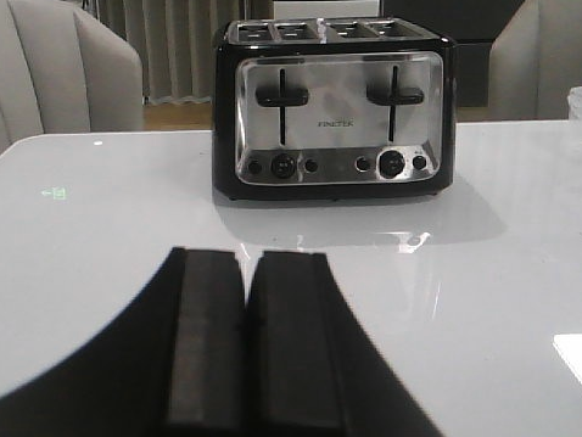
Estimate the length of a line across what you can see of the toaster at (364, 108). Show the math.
Real span ≈ 25.0 cm
Opposite edges: (213, 108), (453, 108)
Span in pixels = 453 − 213 = 240 px
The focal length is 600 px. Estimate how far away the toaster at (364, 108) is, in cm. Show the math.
Depth = focal length × real span ÷ span in pixels = 600 × 25.0 ÷ 240 = 62.5 cm
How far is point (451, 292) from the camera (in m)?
0.481
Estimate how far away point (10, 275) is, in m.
0.525
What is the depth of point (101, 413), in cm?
6.6
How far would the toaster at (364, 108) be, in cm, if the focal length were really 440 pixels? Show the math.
Depth = focal length × real span ÷ span in pixels = 440 × 25.0 ÷ 240 = 45.8 cm
